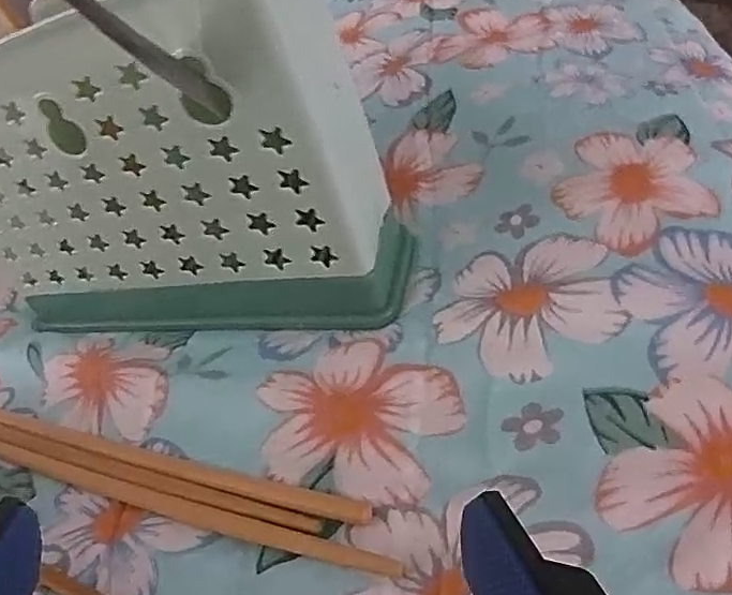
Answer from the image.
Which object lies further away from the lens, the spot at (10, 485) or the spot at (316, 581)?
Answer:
spot at (10, 485)
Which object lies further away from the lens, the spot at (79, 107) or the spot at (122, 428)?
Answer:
spot at (122, 428)
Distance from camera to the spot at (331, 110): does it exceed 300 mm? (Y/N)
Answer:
N
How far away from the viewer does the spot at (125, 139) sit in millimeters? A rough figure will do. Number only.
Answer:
199
